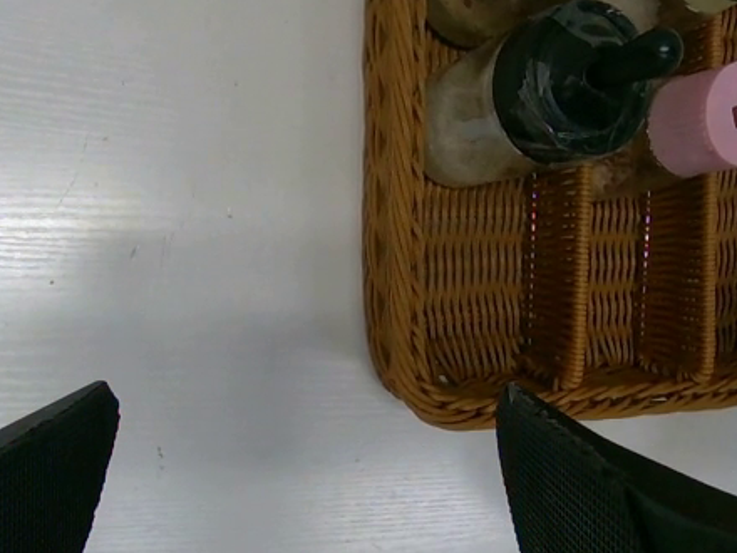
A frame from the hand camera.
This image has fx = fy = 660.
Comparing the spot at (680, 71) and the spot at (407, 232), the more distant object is the spot at (680, 71).
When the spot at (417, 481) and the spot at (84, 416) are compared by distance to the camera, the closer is the spot at (84, 416).
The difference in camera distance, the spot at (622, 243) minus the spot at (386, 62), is 3.3 inches.
